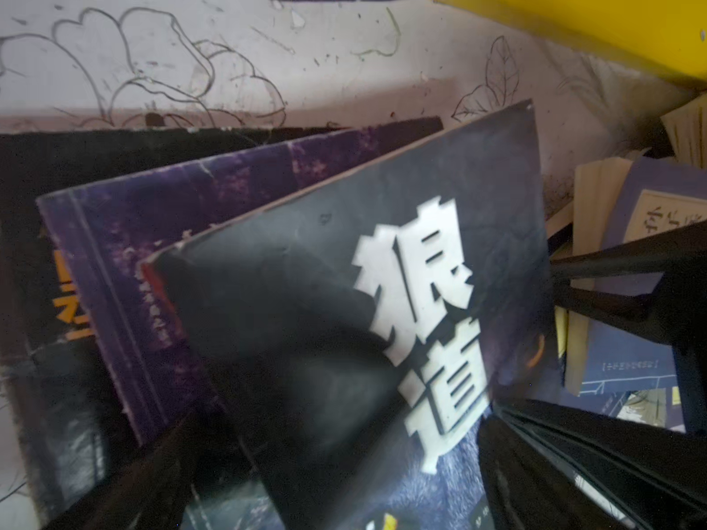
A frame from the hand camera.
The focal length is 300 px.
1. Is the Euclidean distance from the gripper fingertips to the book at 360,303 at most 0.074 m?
Yep.
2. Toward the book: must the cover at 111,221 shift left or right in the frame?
right
